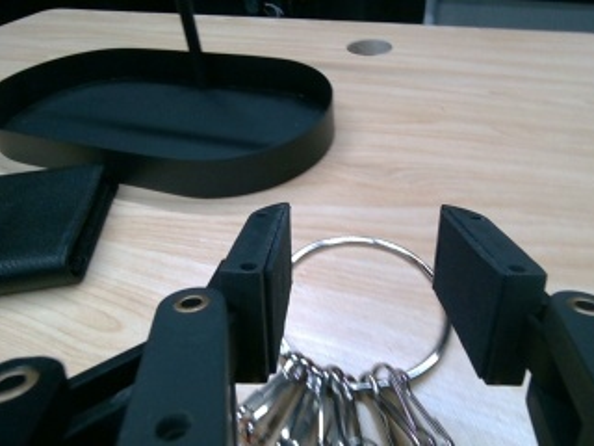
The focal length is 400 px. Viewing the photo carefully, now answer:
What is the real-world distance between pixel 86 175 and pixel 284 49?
0.27 m

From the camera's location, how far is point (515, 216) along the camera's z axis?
22.0cm

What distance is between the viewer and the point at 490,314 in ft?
0.25

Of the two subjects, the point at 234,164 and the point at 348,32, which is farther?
the point at 348,32

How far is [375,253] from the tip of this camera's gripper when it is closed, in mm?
103

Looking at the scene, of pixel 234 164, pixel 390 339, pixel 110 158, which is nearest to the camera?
pixel 390 339

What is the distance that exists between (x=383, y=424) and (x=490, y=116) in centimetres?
25.4

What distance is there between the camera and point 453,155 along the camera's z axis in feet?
0.89

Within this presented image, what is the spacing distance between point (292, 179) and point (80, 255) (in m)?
0.13

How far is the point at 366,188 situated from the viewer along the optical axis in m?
0.25

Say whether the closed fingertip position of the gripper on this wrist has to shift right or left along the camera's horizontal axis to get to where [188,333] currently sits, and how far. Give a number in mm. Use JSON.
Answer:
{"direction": "left", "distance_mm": 35}

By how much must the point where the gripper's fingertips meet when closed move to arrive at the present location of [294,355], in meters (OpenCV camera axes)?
(-0.019, 0.046, 0.055)

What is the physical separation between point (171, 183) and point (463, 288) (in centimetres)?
21.1

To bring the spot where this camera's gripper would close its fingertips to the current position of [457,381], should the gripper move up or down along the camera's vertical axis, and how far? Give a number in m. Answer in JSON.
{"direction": "down", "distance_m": 0.055}

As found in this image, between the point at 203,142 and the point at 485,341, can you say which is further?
the point at 203,142

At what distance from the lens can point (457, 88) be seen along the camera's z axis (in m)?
0.34

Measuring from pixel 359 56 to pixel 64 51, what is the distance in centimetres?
35.6

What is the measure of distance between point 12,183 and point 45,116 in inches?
5.26

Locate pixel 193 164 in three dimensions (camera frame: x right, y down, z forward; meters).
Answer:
(-0.060, -0.035, 0.245)

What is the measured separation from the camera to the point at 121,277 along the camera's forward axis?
220 millimetres

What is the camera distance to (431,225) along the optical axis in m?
0.22

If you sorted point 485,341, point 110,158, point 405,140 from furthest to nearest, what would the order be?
point 405,140 > point 110,158 > point 485,341

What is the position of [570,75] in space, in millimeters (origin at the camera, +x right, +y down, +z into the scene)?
(248, -134, 343)

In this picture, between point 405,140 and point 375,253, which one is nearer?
point 375,253

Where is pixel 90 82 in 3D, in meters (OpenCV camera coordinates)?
(-0.204, -0.139, 0.416)

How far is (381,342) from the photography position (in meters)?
0.17

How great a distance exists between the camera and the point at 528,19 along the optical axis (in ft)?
4.35
